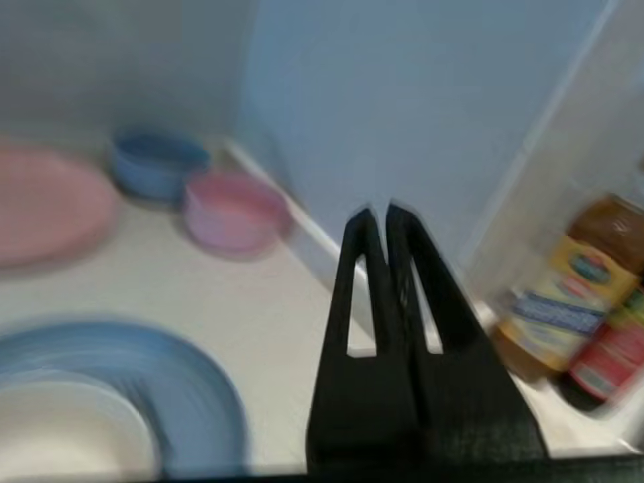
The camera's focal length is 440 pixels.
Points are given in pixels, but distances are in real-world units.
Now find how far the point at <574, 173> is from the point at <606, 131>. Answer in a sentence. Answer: From the point at <606, 131> to the point at <574, 173> it is 40 mm.
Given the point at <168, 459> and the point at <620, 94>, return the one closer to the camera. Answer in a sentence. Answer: Of the point at <168, 459> and the point at <620, 94>, the lower depth value goes to the point at <168, 459>.
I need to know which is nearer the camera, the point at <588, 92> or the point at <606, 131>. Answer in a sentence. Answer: Between the point at <588, 92> and the point at <606, 131>, the one that comes first in depth is the point at <588, 92>.
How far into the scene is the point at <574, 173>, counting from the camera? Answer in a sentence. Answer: Seen from the camera, the point at <574, 173> lies at a depth of 355 mm.
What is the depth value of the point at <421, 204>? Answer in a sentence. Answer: From the viewpoint of this photo, the point at <421, 204> is 365 mm away.
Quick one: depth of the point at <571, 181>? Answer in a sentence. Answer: In this image, the depth of the point at <571, 181> is roughly 360 mm.
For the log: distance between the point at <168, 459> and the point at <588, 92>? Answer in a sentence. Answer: Measured in 3D, the distance from the point at <168, 459> to the point at <588, 92> is 359 mm.
